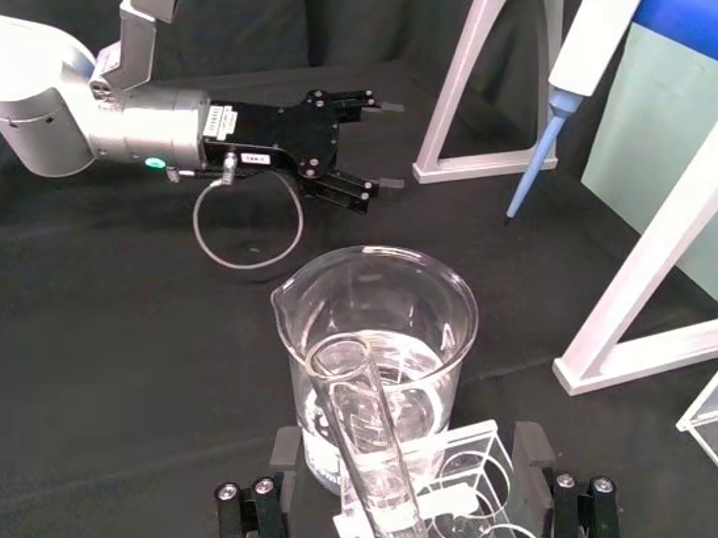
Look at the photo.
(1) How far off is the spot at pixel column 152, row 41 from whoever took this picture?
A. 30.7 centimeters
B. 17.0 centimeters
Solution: A. 30.7 centimeters
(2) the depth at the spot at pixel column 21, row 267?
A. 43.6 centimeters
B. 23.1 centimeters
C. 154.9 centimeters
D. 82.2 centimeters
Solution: A. 43.6 centimeters
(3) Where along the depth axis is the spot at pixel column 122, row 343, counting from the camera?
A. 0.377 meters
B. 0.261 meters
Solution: A. 0.377 meters
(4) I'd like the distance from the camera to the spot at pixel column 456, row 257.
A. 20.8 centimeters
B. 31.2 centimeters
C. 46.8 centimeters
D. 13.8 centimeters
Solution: C. 46.8 centimeters
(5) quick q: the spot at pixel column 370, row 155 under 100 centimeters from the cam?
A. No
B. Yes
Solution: B. Yes
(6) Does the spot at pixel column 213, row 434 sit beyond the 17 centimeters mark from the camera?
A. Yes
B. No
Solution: A. Yes
